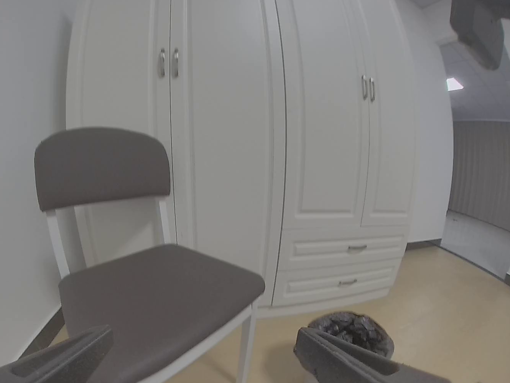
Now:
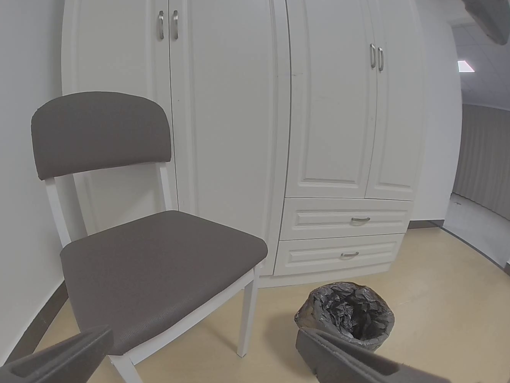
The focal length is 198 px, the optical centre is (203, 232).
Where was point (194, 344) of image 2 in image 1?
[192, 377]
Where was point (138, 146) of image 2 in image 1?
[138, 181]
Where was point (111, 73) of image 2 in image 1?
[114, 107]
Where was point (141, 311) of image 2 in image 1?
[140, 349]
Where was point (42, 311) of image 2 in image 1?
[38, 338]
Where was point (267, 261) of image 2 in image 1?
[266, 293]
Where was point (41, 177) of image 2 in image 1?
[42, 208]
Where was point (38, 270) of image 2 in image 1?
[35, 297]
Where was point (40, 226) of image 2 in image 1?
[39, 254]
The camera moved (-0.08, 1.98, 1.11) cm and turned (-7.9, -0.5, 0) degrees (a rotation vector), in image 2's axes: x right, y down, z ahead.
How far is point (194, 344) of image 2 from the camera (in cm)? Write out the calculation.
Match in image 1: (192, 377)
Lens distortion: too large to triangulate
Depth by eye: about 65.4 cm
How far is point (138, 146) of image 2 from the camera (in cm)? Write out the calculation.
Match in image 1: (138, 181)
Lens distortion: too large to triangulate
Depth by eye: about 52.2 cm
